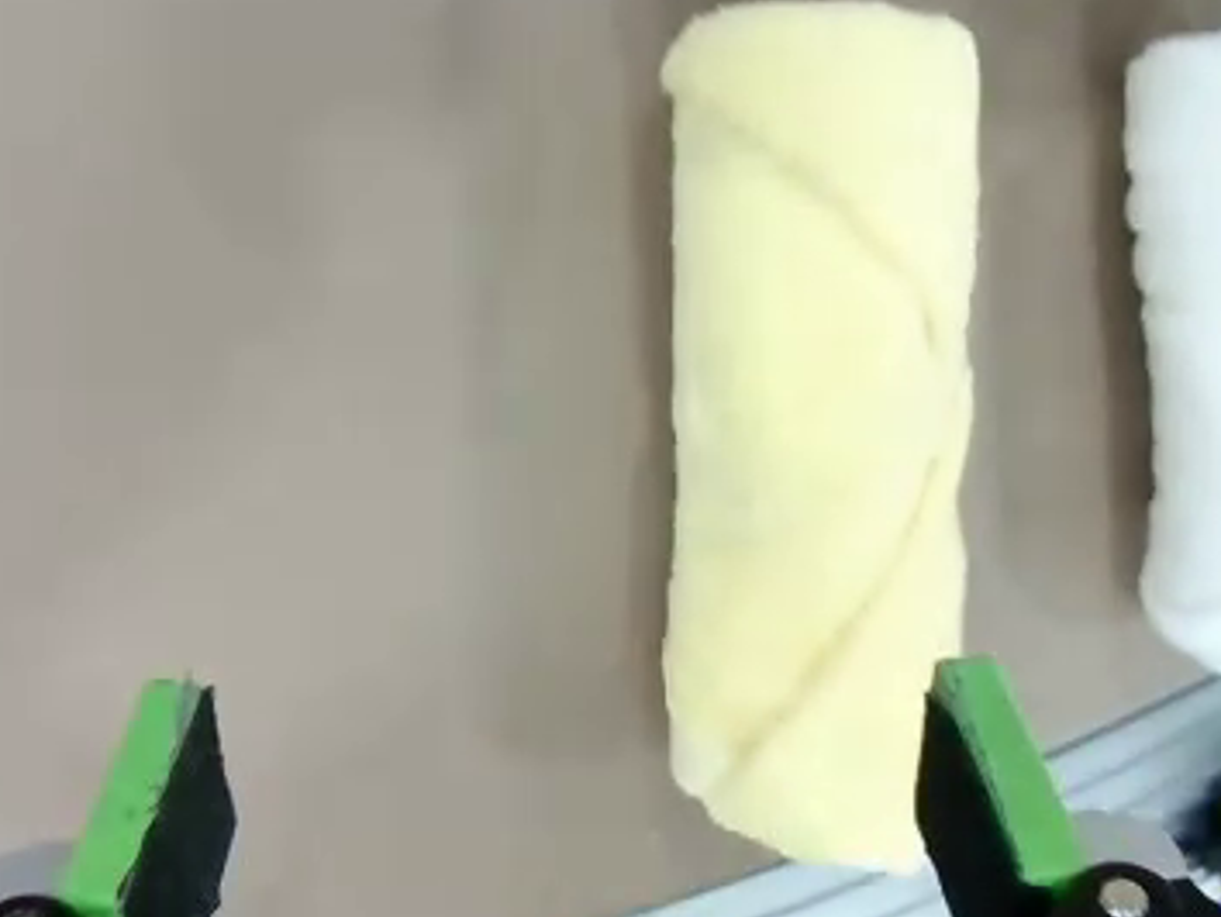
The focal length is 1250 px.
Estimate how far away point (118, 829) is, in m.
0.108
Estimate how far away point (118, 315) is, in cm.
29.7
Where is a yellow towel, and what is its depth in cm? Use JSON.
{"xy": [822, 418], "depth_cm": 28.8}
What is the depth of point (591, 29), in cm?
32.4
